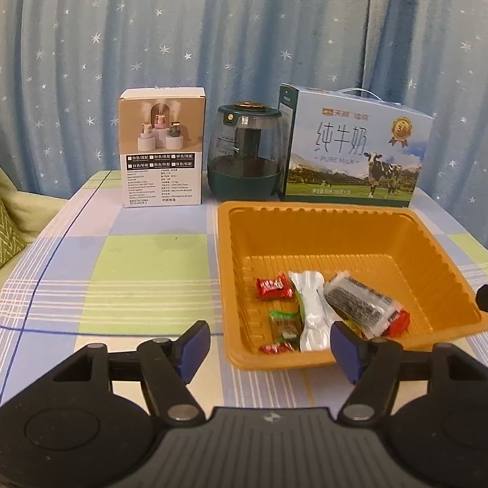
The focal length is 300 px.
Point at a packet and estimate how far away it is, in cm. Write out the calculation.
Pixel: (378, 315)
Edges: (352, 321), (378, 292)
Size in pixels = √((378 - 352)² + (321 - 292)²) = 39 px
Physical size ≈ 4.0 cm
Distance from the camera = focal length × physical size / size in pixels = 300 × 4.0 / 39 = 30.8 cm
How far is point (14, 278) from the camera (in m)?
0.288
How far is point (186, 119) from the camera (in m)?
0.406
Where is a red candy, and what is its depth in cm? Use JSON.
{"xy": [271, 288], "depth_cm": 31.8}
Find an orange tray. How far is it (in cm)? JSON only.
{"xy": [387, 248], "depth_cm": 41.2}
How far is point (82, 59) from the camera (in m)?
0.606
